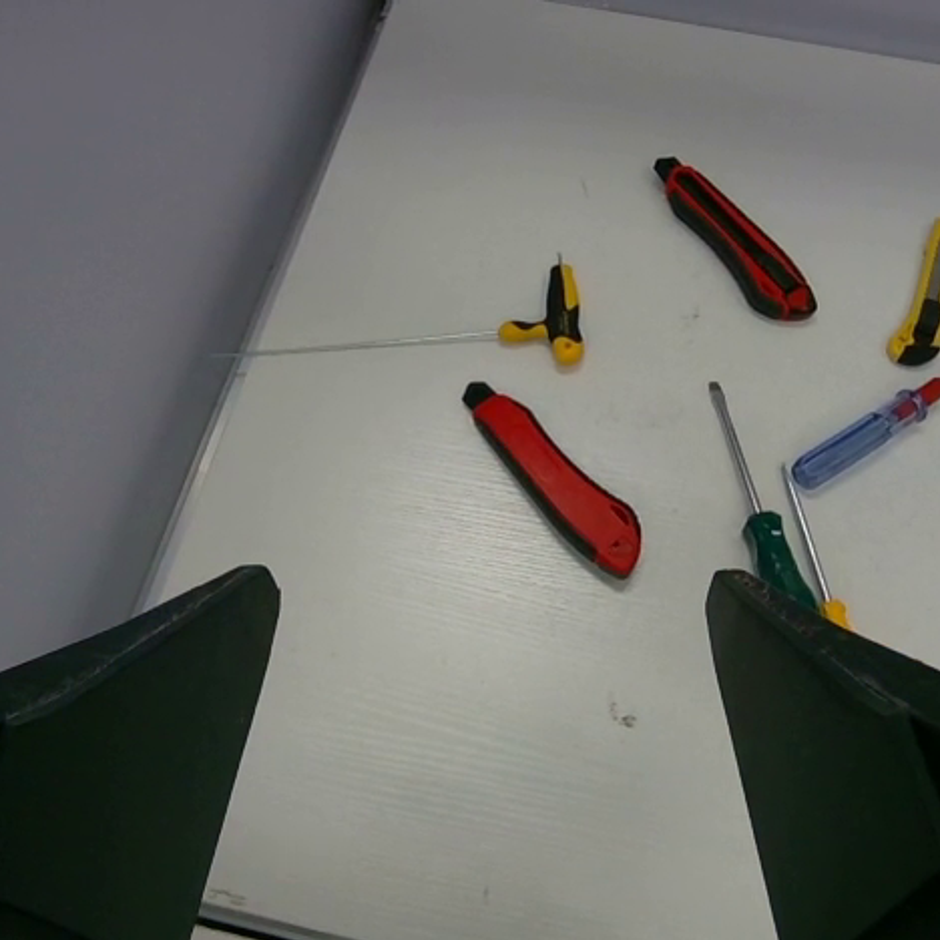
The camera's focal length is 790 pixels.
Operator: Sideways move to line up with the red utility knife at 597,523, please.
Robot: 4.9 cm right to line up with the red utility knife at 597,523.
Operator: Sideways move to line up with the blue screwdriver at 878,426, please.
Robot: 22.8 cm right to line up with the blue screwdriver at 878,426.
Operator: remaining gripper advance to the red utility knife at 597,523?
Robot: Roughly 19.8 cm ahead of the tips.
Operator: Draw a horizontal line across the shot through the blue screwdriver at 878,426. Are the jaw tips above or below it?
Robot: In the shot, the jaw tips are below the blue screwdriver at 878,426.
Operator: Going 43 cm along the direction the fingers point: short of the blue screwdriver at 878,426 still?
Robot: No
